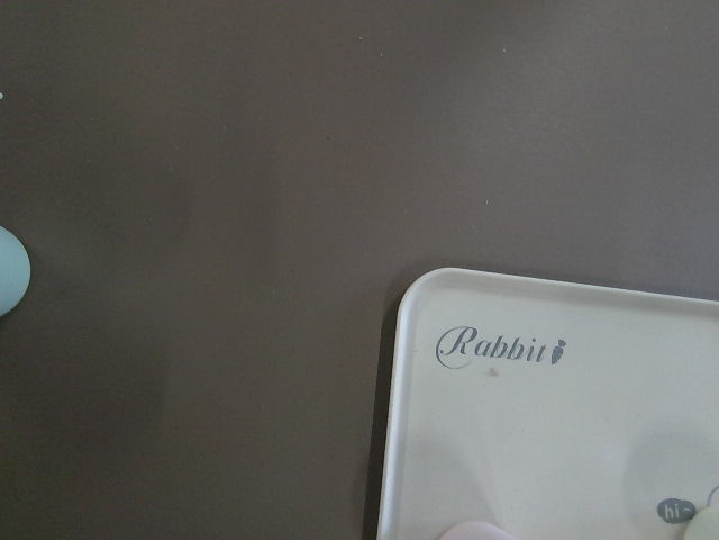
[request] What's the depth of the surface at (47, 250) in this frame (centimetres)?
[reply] 31 centimetres
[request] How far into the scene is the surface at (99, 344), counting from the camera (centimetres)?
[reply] 31 centimetres
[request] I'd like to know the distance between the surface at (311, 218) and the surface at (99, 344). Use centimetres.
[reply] 15 centimetres
